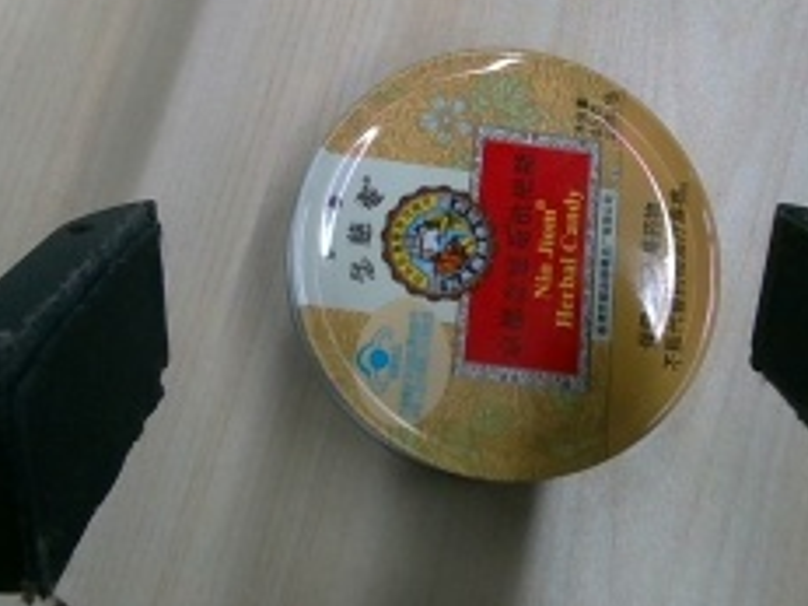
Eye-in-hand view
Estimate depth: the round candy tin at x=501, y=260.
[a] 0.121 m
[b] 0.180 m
a
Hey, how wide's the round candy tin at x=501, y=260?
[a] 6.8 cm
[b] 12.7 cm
a
